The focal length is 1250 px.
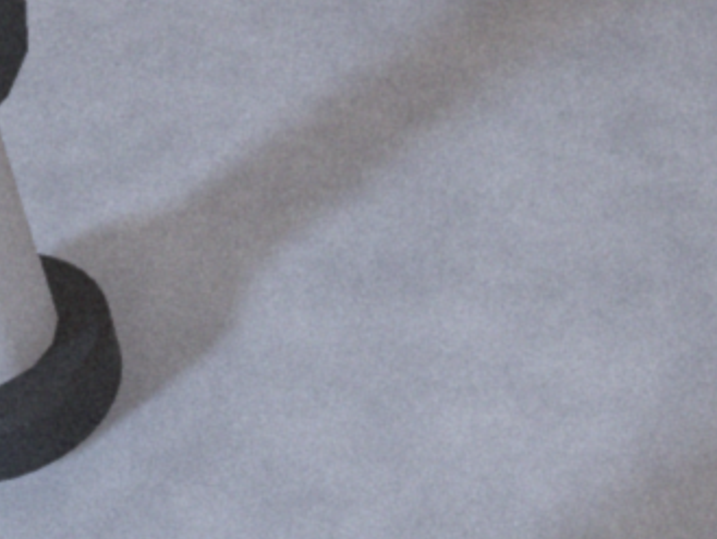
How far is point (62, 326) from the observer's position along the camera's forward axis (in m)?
0.498

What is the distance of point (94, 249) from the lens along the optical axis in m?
0.578

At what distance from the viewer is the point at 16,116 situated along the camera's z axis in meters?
0.651

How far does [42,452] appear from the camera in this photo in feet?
1.586

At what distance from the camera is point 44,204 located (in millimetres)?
602

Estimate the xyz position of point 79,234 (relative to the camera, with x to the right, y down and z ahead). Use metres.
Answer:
(-0.131, -0.017, 0.585)

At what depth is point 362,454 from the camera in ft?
1.610

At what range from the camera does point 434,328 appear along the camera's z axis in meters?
0.534

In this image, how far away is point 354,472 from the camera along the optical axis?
485mm

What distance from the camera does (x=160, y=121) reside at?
0.642 m
